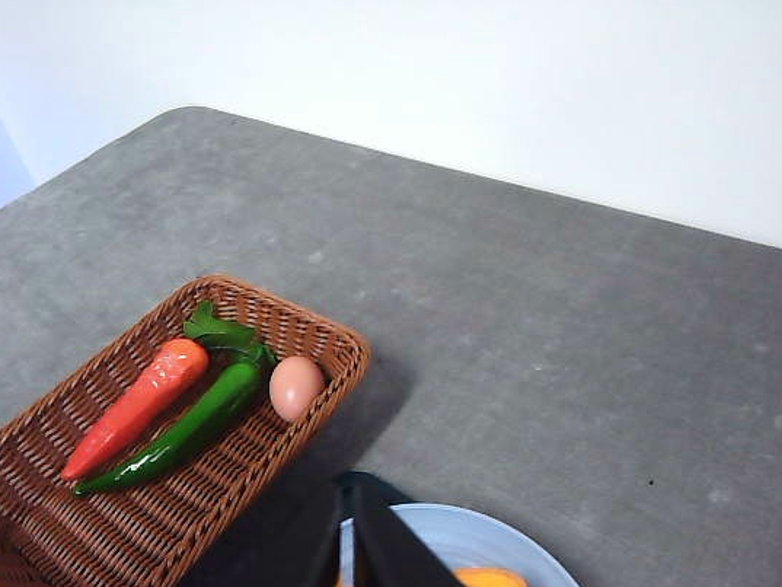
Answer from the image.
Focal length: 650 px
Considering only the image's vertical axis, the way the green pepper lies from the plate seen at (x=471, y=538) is up.
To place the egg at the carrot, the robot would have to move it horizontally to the left in the image.
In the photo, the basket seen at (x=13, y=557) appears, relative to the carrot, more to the left.
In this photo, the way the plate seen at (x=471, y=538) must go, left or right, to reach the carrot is left.
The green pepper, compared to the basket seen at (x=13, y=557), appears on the right side in the image.
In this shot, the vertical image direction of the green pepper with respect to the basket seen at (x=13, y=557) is up.
